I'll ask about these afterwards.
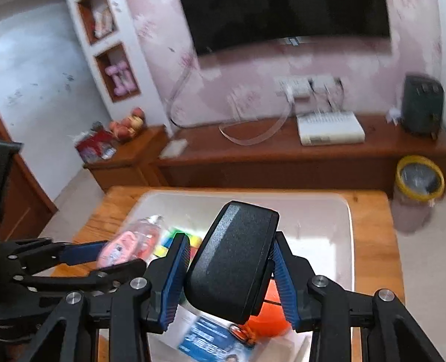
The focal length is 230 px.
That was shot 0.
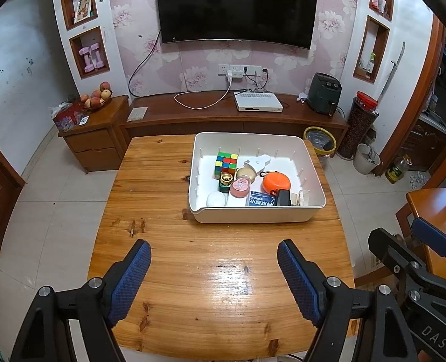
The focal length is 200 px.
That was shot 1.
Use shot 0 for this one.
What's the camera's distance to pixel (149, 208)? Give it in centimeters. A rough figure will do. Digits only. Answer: 37
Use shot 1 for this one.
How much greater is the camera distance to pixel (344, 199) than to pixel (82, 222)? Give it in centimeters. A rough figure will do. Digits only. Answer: 19
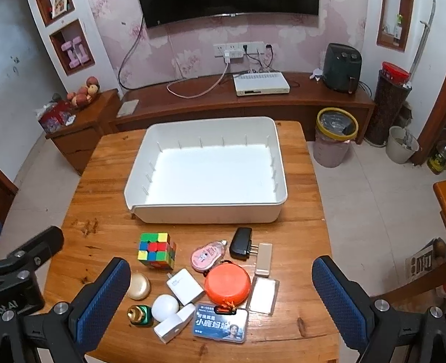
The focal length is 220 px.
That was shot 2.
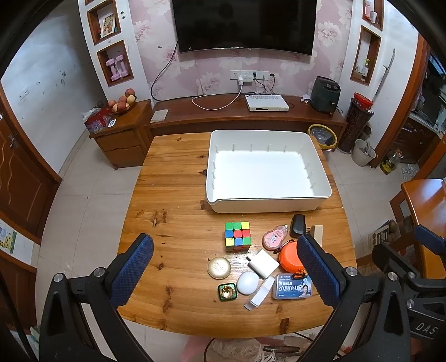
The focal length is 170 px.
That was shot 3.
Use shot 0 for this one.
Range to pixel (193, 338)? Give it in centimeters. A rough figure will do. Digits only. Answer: 22
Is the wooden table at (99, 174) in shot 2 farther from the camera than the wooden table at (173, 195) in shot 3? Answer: yes
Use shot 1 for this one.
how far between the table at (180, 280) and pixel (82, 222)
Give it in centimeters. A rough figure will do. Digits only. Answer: 115
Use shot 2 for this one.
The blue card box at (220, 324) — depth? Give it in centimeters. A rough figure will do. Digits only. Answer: 30
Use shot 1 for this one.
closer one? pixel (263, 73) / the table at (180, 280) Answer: table at (180, 280)
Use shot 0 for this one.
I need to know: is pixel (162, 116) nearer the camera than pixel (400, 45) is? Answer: no
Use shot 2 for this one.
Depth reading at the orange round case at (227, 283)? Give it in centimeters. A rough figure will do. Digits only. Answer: 33
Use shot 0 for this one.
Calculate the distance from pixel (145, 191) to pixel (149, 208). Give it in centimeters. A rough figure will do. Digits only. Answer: 18
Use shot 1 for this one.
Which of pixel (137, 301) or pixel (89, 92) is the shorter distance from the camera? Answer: pixel (137, 301)
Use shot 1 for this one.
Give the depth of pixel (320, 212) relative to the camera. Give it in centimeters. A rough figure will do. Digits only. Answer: 48
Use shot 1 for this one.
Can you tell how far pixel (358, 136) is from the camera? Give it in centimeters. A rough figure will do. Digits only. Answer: 134
